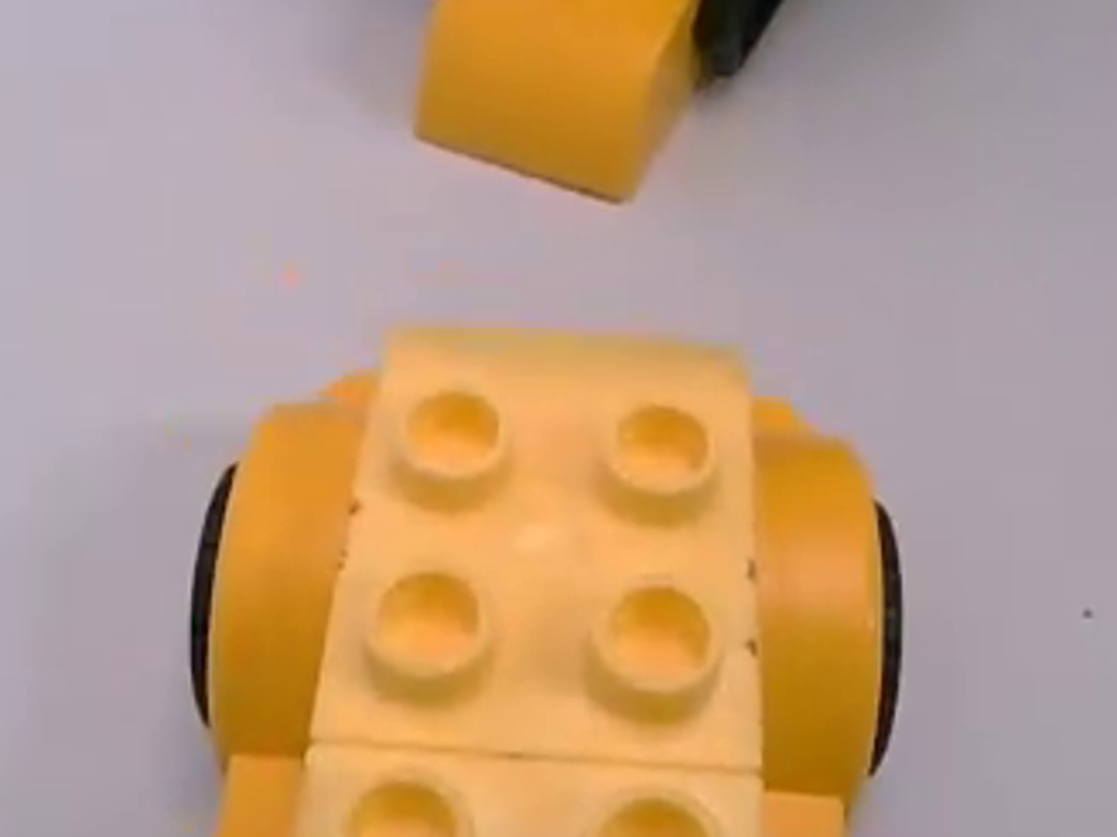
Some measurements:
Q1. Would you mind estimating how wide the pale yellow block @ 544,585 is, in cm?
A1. 3.1 cm wide.

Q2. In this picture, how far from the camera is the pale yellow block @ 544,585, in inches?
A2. 4.0 in, roughly.

